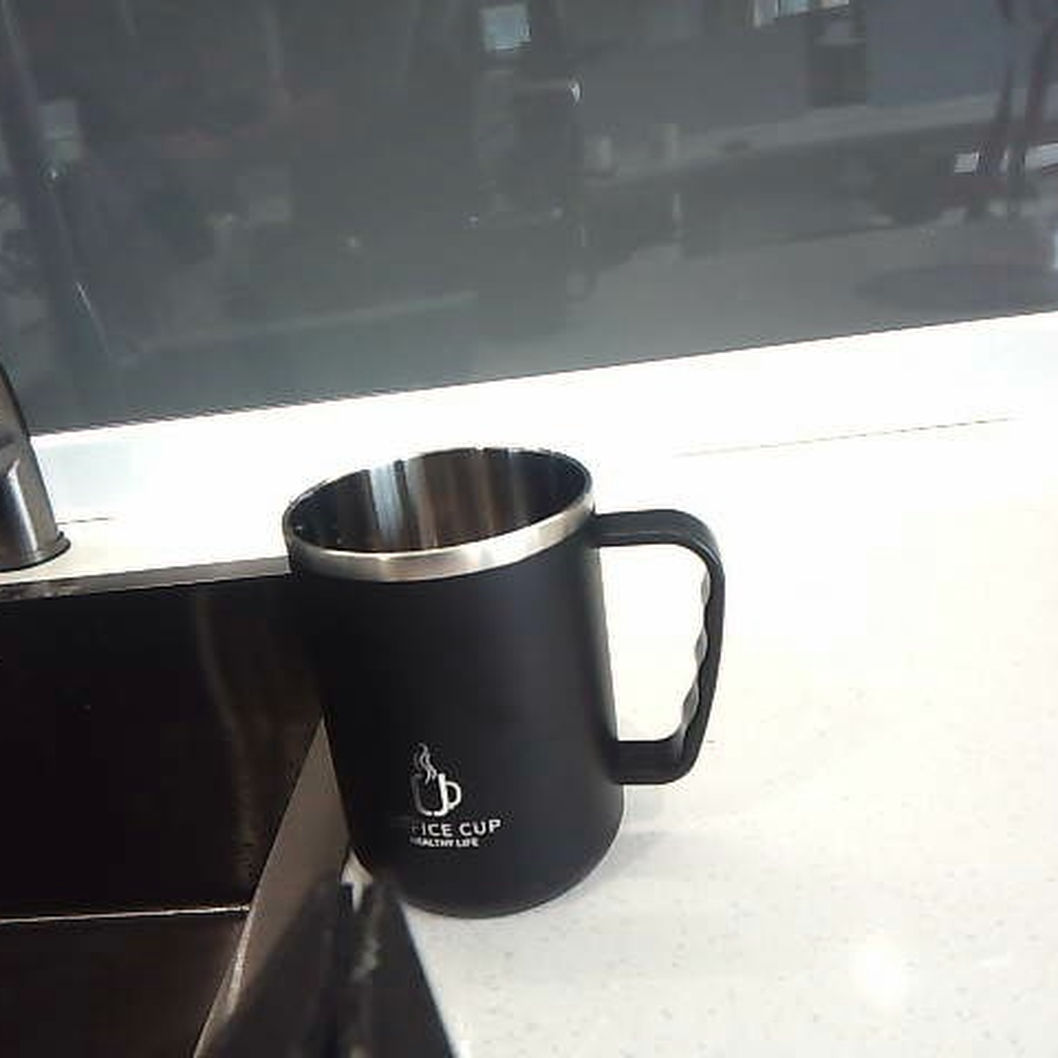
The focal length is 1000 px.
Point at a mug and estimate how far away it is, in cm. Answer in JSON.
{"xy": [446, 567], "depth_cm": 23.1}
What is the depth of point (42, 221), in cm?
59.9
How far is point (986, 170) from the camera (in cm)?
54.7
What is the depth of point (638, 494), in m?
0.554
